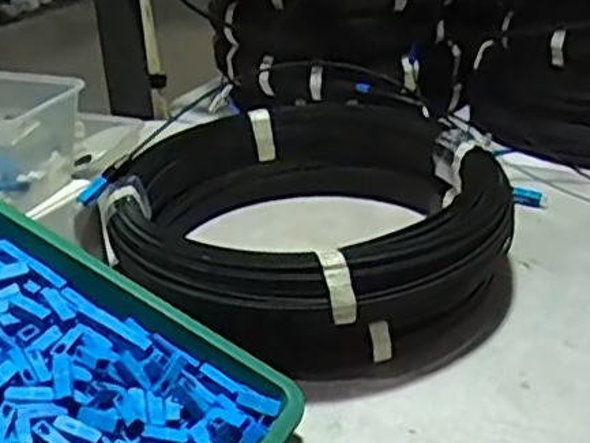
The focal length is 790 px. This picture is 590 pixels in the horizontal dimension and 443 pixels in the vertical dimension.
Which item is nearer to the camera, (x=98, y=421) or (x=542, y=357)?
(x=98, y=421)

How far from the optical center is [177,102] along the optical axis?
101.4 cm

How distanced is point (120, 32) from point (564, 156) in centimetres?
51.6

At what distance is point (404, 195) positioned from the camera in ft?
2.308

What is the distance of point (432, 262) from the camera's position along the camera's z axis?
49.6 cm

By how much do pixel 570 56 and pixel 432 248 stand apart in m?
0.348

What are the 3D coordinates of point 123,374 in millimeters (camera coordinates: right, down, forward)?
(-96, 85, 446)

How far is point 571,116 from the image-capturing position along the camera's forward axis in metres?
0.749

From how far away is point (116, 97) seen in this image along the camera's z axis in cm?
96.8

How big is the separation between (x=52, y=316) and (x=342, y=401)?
0.181 m

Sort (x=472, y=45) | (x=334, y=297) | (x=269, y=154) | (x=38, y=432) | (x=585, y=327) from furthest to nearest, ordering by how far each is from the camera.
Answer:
(x=472, y=45) > (x=269, y=154) > (x=585, y=327) > (x=334, y=297) > (x=38, y=432)

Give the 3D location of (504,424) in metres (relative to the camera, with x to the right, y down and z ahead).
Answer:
(0.124, 0.120, 0.463)

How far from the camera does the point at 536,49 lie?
762 millimetres

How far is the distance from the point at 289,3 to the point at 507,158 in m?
0.266

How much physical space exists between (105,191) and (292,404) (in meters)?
0.249

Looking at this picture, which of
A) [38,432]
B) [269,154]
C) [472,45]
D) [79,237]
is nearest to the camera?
[38,432]

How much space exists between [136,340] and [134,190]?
0.490ft

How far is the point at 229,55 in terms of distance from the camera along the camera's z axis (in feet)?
2.901

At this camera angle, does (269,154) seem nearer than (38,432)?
No

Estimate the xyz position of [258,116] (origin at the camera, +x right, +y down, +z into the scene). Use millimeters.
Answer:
(-32, -92, 700)

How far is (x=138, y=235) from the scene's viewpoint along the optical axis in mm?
528

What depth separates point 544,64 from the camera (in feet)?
2.501

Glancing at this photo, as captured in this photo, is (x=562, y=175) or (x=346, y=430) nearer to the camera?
(x=346, y=430)
